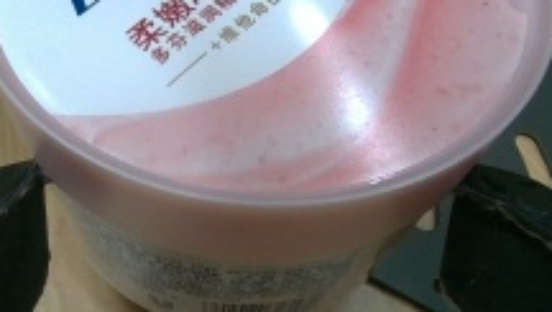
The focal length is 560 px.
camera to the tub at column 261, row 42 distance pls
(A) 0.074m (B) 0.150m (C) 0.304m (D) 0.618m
(A)
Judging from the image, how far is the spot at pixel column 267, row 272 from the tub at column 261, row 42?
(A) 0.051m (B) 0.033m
(B)
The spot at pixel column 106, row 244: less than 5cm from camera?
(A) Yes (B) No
(B)
